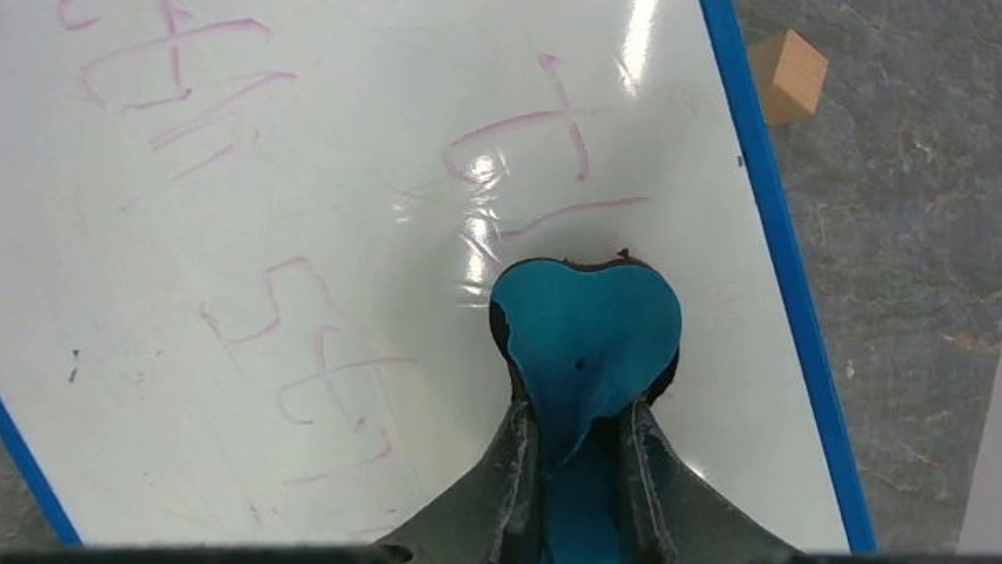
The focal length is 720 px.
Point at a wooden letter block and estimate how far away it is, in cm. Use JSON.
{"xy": [788, 65], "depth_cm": 33.1}
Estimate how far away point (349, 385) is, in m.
0.165
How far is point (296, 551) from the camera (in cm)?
3.5
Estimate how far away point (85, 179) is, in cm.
16.4
